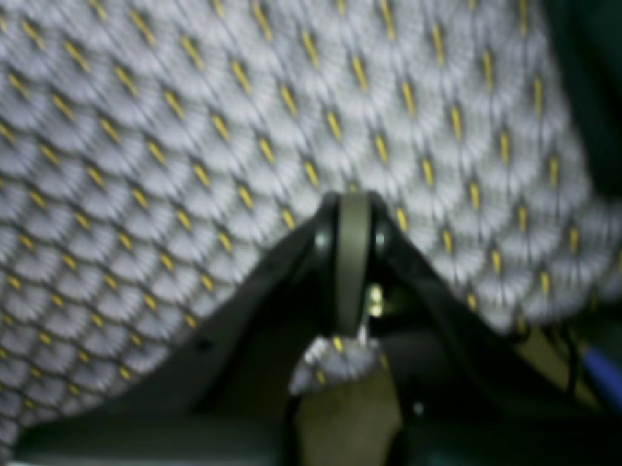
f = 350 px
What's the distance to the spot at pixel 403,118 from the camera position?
I'd say 167 millimeters.
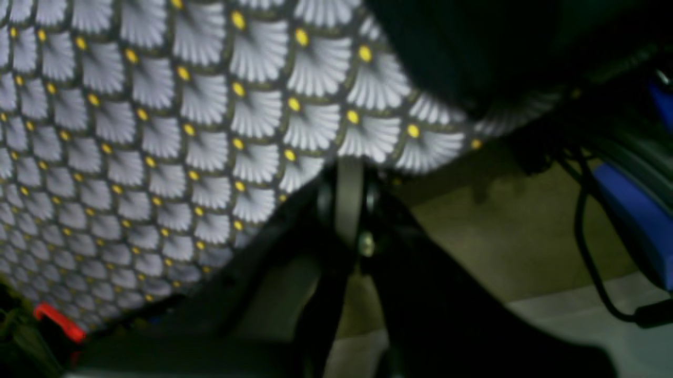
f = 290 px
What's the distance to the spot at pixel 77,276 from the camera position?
I'd say 244 millimeters.
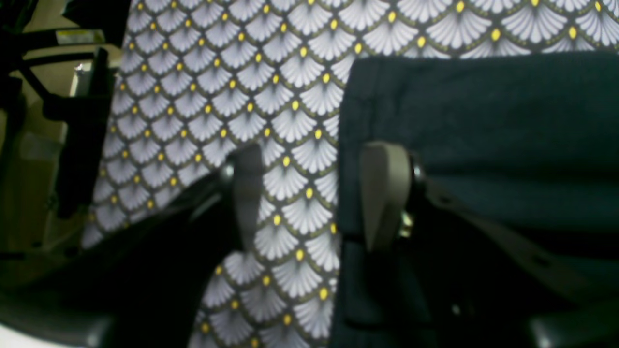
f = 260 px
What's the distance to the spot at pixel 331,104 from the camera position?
I'd say 177 millimeters.
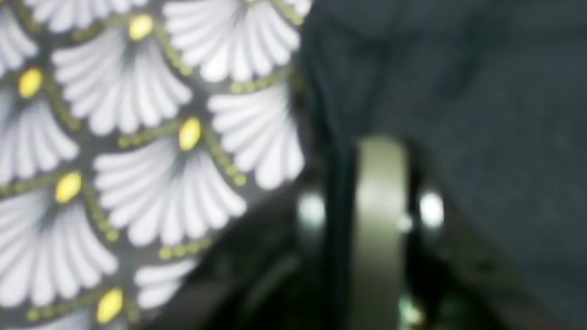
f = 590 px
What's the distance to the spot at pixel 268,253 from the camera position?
I'd say 86 millimeters.
